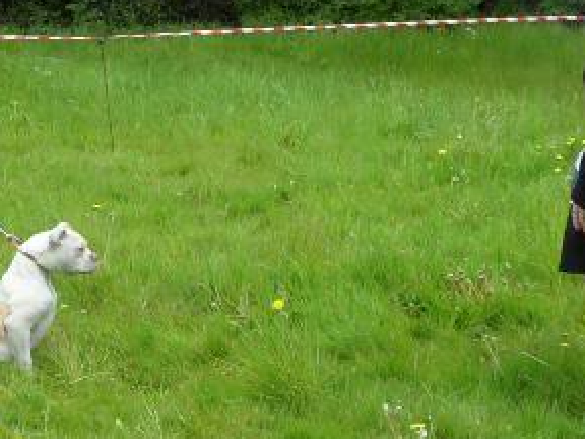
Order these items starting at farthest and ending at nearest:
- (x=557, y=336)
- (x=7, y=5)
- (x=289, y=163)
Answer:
(x=7, y=5)
(x=289, y=163)
(x=557, y=336)

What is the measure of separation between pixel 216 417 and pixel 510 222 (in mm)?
2995

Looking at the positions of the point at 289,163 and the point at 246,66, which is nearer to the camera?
the point at 289,163

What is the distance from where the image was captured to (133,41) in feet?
49.5

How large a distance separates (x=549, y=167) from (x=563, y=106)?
8.18ft

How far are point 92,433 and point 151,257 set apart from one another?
2.32 metres

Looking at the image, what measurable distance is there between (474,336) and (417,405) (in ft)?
3.34

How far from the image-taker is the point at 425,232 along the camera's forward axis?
23.4 feet

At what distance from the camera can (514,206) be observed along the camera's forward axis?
25.3 ft

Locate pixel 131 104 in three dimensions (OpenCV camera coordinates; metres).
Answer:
(-1.43, -1.01, 10.95)

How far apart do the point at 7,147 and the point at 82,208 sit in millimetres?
2054

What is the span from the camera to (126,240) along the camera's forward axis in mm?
7212

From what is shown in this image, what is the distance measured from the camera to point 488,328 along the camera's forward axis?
5990 millimetres

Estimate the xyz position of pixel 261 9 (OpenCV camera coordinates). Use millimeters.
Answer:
(-467, -3113, 18480)

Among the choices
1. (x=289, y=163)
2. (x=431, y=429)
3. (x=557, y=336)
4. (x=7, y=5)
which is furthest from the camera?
(x=7, y=5)

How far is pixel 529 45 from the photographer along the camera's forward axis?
1513 centimetres

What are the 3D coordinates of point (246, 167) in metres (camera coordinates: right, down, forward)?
(-0.34, -0.38, 9.08)

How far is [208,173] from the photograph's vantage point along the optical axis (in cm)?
886

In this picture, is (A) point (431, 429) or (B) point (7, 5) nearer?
(A) point (431, 429)

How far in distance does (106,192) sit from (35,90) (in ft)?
10.6

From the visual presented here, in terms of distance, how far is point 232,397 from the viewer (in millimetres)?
5086

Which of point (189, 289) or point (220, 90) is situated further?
point (220, 90)

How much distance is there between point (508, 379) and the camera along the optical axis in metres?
5.26
